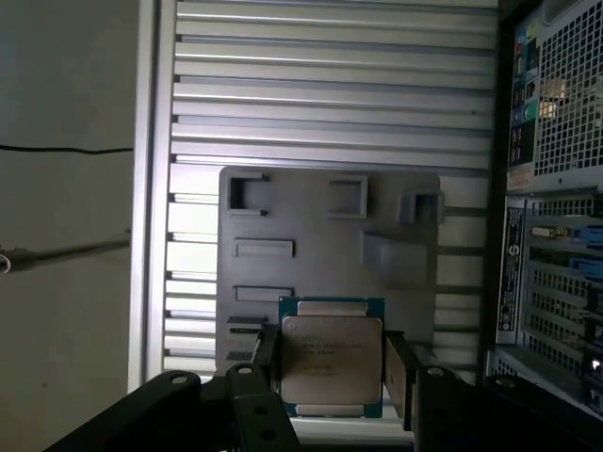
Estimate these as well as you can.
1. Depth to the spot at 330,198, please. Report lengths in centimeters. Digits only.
36.7
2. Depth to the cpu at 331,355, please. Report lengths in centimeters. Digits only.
15.7
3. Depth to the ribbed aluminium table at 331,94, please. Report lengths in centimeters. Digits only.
37.0
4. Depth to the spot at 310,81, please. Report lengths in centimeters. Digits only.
37.0
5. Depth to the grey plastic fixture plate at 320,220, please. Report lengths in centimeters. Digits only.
36.8
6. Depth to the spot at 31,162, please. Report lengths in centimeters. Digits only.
121.0
